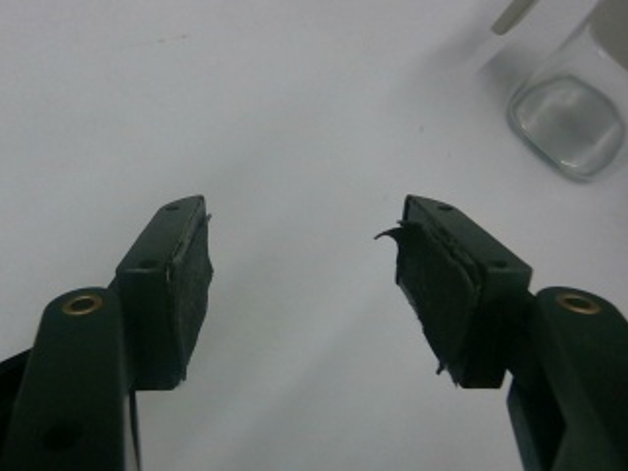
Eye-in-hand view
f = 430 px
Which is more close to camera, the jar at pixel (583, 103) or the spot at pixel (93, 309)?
the spot at pixel (93, 309)
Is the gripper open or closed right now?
The gripper is open, with a wide gap between its fingers.
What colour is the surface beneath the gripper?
The surface is a pale greyish white.
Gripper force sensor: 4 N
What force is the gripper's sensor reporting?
The gripper's force sensor is reporting 4 N.
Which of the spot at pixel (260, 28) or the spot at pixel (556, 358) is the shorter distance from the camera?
the spot at pixel (556, 358)
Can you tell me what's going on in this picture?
Two dark gripper fingers with worn, frayed pads reach in over a plain, pale surface. A clear glass-like container is partly visible in the top right corner, and the end of a thin greyish object pokes in near it. Nothing is being held between the fingers.
